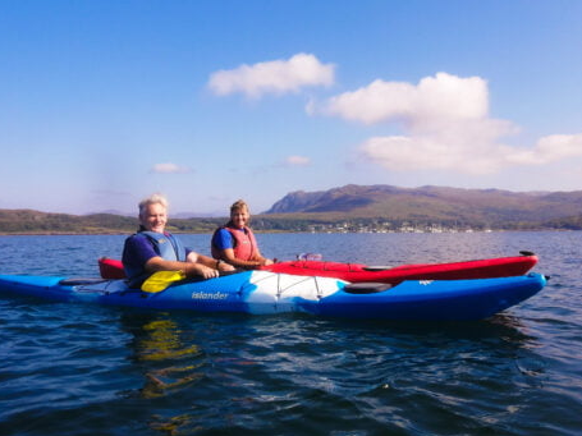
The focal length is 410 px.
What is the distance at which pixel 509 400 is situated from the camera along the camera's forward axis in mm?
4681

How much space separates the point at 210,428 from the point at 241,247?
266 inches

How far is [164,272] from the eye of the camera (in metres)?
9.09

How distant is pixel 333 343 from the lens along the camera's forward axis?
271 inches

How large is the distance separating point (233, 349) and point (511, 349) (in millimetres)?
4431

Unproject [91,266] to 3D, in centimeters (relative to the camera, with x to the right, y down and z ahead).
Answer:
(-1157, 285, 2324)

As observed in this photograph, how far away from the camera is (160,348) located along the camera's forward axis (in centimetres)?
648

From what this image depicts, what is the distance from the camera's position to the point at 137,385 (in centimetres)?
484

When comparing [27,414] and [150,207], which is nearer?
[27,414]

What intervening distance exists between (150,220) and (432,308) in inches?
232

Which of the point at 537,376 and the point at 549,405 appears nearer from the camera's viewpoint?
the point at 549,405

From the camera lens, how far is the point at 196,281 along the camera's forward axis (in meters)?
9.12

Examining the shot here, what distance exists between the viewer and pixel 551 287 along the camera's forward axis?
1435 cm

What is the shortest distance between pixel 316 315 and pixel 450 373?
11.7 ft

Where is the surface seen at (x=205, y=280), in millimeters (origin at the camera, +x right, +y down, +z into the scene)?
(-1927, 1416, 9104)

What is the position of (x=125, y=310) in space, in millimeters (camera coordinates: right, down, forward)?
(-3919, 2198, 9539)

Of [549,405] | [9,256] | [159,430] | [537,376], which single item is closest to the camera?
[159,430]

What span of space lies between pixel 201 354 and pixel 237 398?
1.74 m

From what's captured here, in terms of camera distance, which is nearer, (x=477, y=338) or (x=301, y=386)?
(x=301, y=386)

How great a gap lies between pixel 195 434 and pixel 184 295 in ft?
18.2

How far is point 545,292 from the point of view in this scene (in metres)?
13.2

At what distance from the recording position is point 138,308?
9.49m

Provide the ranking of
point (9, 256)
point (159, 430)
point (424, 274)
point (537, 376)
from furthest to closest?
point (9, 256)
point (424, 274)
point (537, 376)
point (159, 430)
